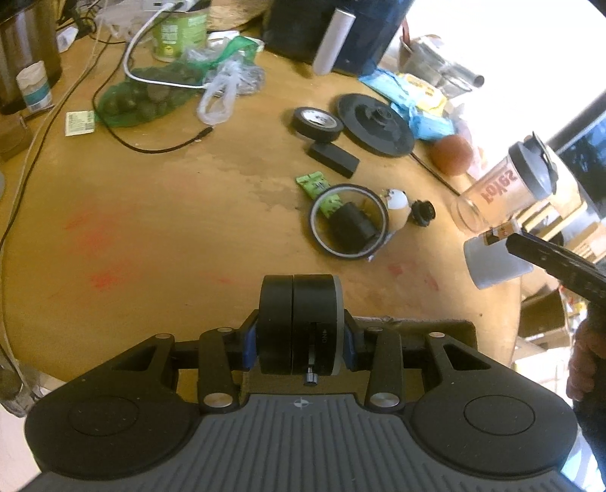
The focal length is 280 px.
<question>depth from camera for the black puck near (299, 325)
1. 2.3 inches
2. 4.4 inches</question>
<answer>2. 4.4 inches</answer>
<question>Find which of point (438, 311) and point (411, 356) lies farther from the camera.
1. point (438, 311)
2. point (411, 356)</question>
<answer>1. point (438, 311)</answer>
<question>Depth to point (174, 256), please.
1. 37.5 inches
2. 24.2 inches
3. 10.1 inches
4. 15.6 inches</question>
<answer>3. 10.1 inches</answer>
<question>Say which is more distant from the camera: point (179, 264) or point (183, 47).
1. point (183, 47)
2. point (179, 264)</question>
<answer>1. point (183, 47)</answer>
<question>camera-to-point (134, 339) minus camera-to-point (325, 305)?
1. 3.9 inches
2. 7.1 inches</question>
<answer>1. 3.9 inches</answer>
